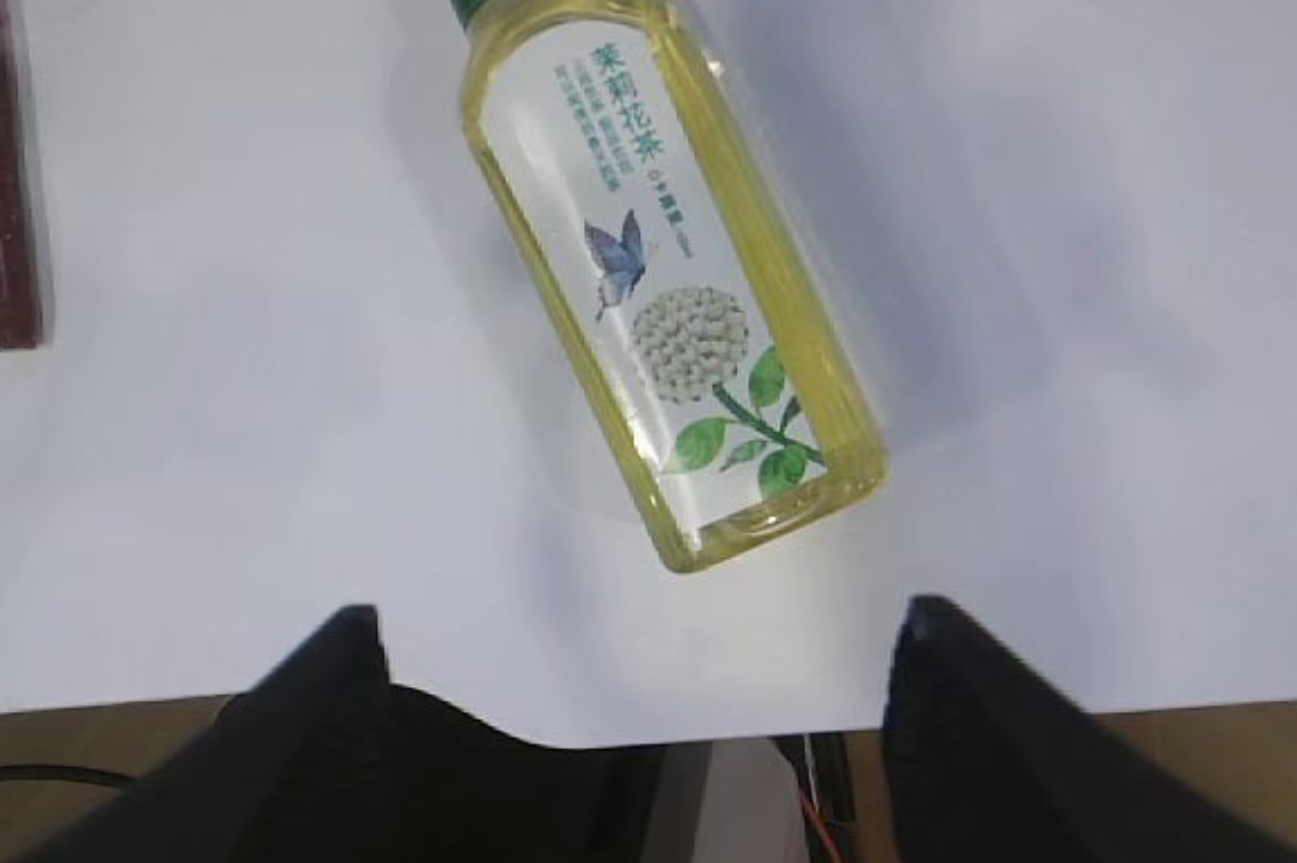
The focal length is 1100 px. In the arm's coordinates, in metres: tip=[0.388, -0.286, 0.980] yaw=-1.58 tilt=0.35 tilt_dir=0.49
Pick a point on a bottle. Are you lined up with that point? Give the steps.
Bottle: pixel (652, 241)
Going straight down, the gripper lands at: (722, 449)
Error right in the picture ≈ -0.016 m
Error up in the picture ≈ 0.046 m
Picture right, in the arm's axes = (cos(yaw), sin(yaw)) = (cos(-1.58), sin(-1.58)) = (-0.009, -1.000)
Picture up, in the arm's axes = (-sin(yaw), cos(yaw)) = (1.000, -0.009)
Move = error right · picture right + error up · picture up = -0.016 · (-0.009, -1.000) + 0.046 · (1.000, -0.009) = (0.046, 0.016) m
Target = tip + move = (0.388, -0.286) + (0.046, 0.016) = (0.434, -0.270) m
Distance to move = √(0.046² + 0.016²) = 0.049 m
Lined up (within 0.02 m)? 0.049 ≥ 0.02, so no
